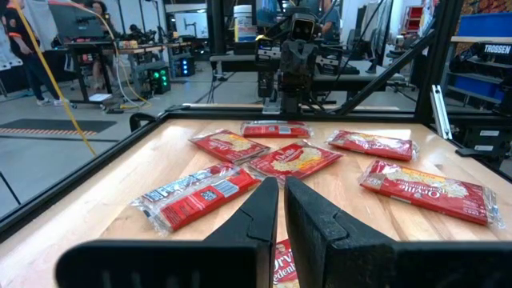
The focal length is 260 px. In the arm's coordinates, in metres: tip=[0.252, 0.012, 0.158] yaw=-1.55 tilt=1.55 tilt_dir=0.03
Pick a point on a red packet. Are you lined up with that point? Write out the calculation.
Red packet: at (458, 198)
Going straight down, the gripper lands: below the picture
Error right in the picture ≈ 0.272 m
Error up in the picture ≈ 0.223 m
Picture right, in the arm's axes = (cos(yaw), sin(yaw)) = (cos(-1.55), sin(-1.55)) = (0.021, -1.000)
Picture up, in the arm's axes = (-sin(yaw), cos(yaw)) = (1.000, 0.021)
Move = error right × picture right + error up × picture up = 0.272 × (0.021, -1.000) + 0.223 × (1.000, 0.021) = (0.229, -0.267) m
Goal = tip + move = (0.252, 0.012) + (0.229, -0.267) = (0.481, -0.255) m
Length of the move = √(0.229² + (-0.267)²) = 0.352 m
Lined up (within 0.02 m)? 0.352 ≥ 0.02, so no
